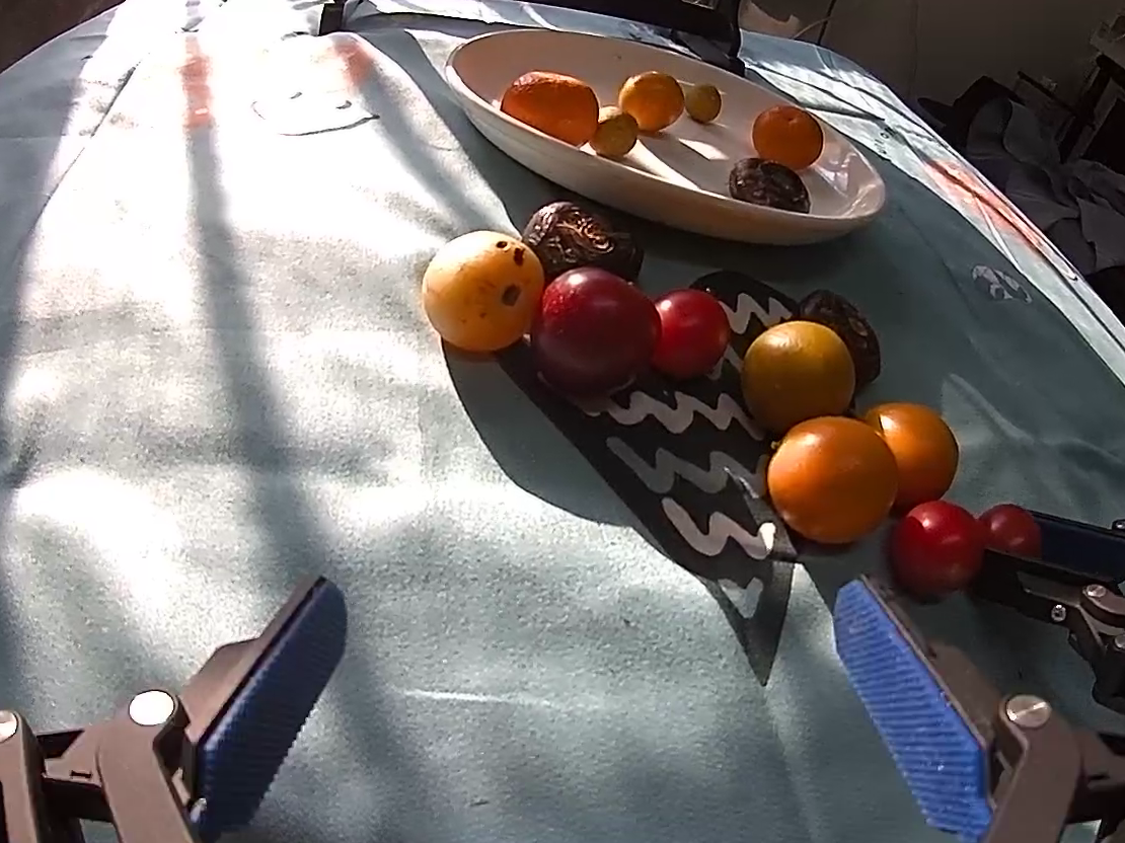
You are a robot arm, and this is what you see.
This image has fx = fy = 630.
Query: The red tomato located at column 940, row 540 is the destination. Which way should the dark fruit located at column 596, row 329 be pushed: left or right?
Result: Right.
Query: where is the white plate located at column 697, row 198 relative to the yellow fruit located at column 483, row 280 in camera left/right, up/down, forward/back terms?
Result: Right 7.3 centimeters, up 4.3 centimeters and forward 4.9 centimeters.
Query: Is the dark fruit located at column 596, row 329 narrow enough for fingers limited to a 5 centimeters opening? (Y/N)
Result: Y.
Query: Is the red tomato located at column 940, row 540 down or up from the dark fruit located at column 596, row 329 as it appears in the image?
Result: Down.
